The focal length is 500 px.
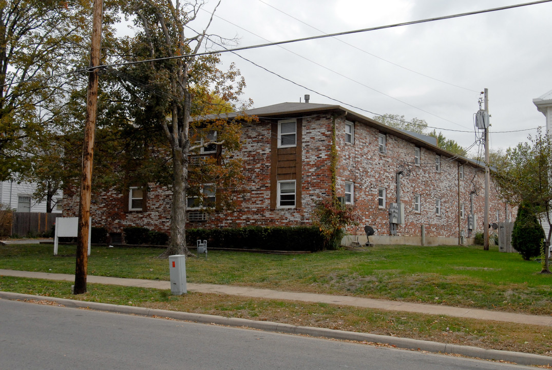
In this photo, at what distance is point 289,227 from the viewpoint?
2262 centimetres

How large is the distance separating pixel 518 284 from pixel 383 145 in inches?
669

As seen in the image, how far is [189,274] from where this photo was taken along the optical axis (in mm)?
15531

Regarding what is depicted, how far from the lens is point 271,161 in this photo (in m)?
24.7

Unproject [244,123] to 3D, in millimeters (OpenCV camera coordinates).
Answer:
(-1607, -3148, 25859)

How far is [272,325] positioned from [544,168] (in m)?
8.83

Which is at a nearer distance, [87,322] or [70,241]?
[87,322]

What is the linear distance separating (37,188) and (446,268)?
22.3 m

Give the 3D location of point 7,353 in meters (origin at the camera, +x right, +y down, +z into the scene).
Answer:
(-3.66, 2.30, 6.88)

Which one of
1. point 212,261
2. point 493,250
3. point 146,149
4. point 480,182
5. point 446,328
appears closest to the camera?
point 446,328

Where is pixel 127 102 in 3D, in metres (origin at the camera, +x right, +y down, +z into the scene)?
(-5.72, -3.17, 19.38)

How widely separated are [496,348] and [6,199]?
135 ft

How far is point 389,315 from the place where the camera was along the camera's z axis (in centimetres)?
958

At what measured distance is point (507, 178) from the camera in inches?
565

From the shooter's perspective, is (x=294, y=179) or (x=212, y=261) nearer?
(x=212, y=261)

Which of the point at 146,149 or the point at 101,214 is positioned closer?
the point at 146,149

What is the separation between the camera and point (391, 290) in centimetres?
1202

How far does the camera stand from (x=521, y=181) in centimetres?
1362

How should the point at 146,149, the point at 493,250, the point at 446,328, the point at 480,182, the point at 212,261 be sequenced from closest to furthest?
the point at 446,328 < the point at 212,261 < the point at 146,149 < the point at 493,250 < the point at 480,182

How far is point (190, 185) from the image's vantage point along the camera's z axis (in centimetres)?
2219

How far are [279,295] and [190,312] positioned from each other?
8.50ft

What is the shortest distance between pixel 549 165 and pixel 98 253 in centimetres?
1840

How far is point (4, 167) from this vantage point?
20641 mm
